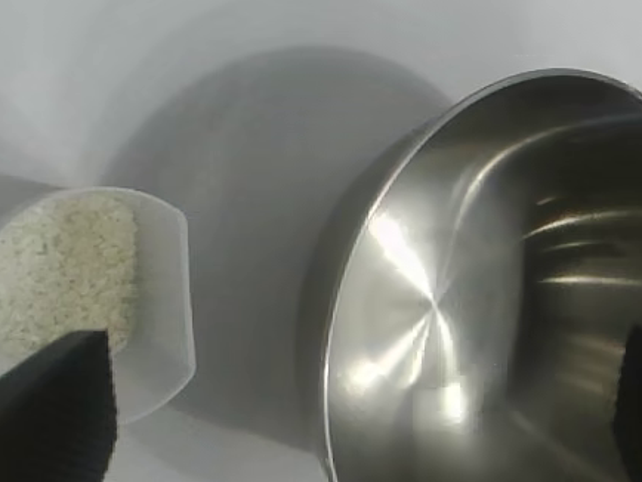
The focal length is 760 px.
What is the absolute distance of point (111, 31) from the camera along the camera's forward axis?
0.314m

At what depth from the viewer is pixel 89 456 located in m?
0.113

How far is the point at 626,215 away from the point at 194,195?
200mm

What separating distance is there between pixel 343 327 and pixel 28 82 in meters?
0.173

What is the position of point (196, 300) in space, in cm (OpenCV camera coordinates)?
(-5.5, 2.6, 34.3)

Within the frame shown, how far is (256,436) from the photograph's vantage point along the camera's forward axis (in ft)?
1.185

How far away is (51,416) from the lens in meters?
0.100

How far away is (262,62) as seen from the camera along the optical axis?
345 mm

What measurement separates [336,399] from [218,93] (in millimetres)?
151

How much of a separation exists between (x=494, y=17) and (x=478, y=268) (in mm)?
136

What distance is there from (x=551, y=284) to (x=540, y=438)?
75mm

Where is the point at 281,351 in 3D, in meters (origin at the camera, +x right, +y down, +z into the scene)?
(-0.018, 0.051, 0.362)

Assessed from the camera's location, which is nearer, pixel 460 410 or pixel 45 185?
pixel 45 185

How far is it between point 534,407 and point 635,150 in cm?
13.7

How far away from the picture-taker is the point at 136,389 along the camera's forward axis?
0.876 ft

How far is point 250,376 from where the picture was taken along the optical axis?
0.357m

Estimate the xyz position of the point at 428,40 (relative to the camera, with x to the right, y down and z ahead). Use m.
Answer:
(0.055, -0.102, 0.383)

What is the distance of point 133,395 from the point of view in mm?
266

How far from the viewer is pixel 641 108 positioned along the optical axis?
310mm
